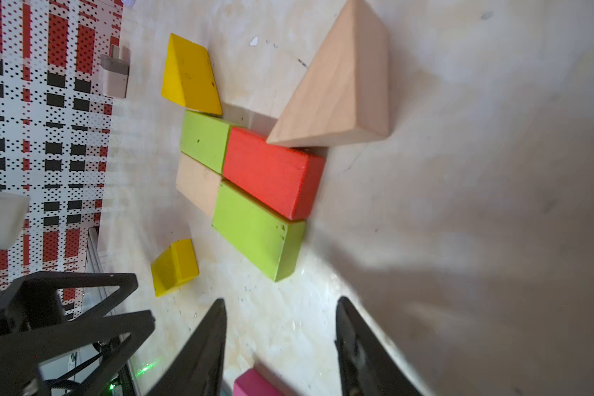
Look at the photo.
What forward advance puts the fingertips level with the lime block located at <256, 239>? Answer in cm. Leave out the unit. 4
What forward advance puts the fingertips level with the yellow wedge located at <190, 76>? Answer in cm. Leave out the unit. 11
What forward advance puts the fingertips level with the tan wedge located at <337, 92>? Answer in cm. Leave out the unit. 2
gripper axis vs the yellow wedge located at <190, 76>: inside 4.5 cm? no
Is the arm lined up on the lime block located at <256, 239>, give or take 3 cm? yes
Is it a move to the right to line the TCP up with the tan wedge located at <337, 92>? yes
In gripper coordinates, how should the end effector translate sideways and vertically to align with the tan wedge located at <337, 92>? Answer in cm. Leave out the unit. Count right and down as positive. (2, -8)
